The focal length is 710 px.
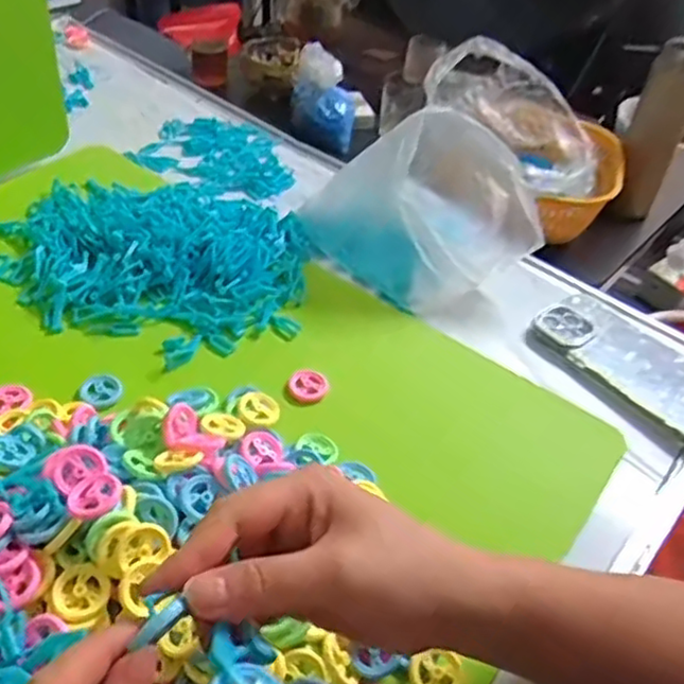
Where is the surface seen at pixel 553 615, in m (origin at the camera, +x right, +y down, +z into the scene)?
(0.099, 0.128, 0.336)

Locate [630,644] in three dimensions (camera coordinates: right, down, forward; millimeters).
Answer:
(145, 152, 362)

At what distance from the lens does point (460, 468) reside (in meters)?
0.701

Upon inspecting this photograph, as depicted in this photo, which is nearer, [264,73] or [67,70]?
[67,70]

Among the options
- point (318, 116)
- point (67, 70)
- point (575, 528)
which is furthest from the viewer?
point (318, 116)

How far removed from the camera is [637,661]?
0.365 meters

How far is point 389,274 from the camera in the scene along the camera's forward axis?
0.603 meters

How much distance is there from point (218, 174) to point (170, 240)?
16.1 centimetres

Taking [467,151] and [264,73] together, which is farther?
[264,73]

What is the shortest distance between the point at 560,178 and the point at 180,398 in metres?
0.504

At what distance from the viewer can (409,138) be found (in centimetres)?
59.1

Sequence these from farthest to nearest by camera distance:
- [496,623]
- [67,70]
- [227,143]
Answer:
[67,70] > [227,143] > [496,623]

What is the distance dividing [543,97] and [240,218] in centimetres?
47.1

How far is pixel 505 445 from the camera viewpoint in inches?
26.27

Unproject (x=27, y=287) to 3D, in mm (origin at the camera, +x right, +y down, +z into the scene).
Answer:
(-254, -44, 561)

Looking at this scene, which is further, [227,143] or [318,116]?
[318,116]

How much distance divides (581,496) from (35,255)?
527mm

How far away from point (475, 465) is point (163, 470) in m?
0.367

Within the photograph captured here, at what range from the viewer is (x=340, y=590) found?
0.275 metres

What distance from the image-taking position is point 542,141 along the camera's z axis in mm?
907

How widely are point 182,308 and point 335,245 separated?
0.151m

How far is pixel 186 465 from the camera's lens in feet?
1.374

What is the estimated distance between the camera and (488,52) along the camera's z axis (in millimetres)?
887
